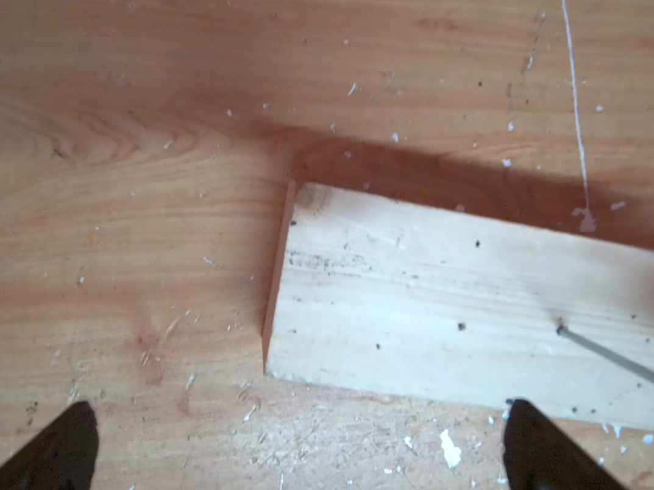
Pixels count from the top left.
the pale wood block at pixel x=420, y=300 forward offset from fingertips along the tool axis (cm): 7.7
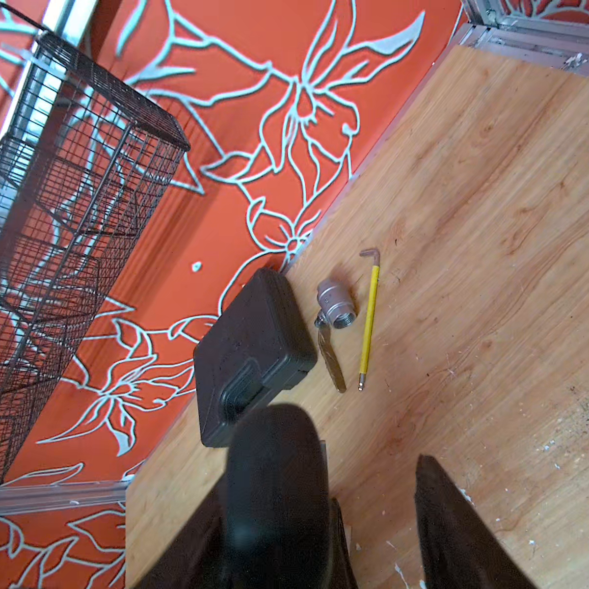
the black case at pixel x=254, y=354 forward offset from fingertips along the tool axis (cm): 34.7
